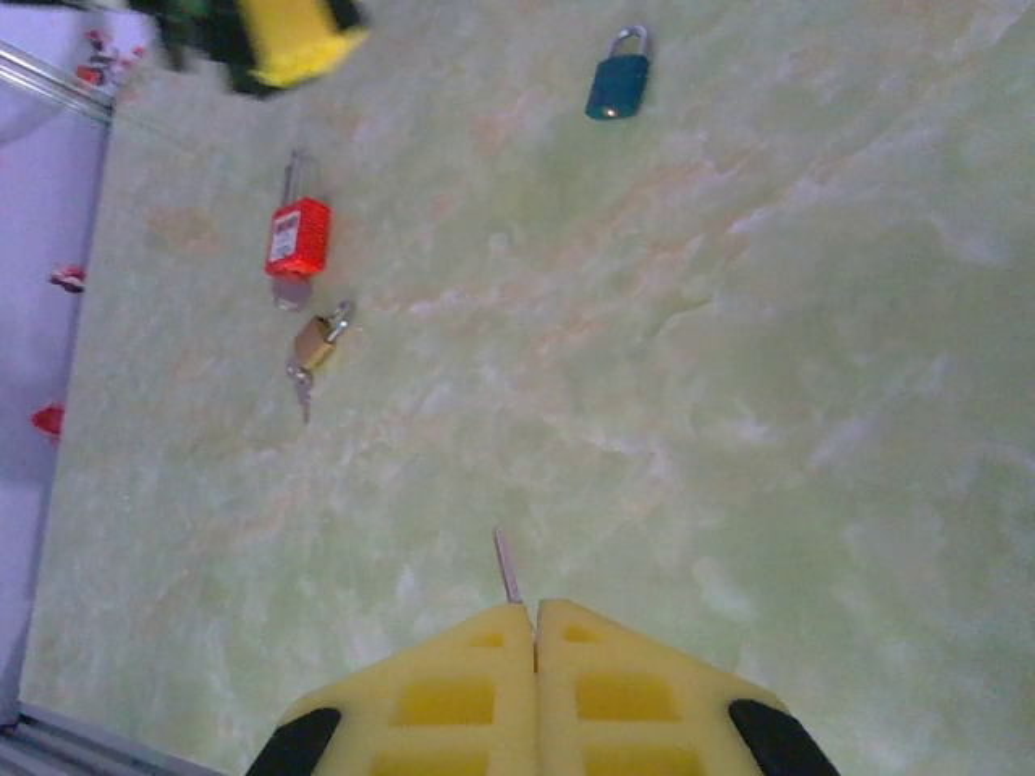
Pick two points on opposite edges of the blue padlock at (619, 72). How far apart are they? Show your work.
True size: about 2.5 cm
Edge pixels: (596, 67), (647, 80)
Size in the image = sqrt((647 - 596)^2 + (80 - 67)^2) = 53 px
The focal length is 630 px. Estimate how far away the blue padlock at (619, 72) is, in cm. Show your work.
Distance = focal length * true size / size in the image = 630 * 2.5 / 53 = 29.7 cm
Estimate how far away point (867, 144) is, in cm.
21.8
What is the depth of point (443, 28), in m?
0.380
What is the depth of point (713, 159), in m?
0.254
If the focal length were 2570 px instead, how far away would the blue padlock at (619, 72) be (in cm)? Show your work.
Distance = focal length * true size / size in the image = 2570 * 2.5 / 53 = 121.2 cm
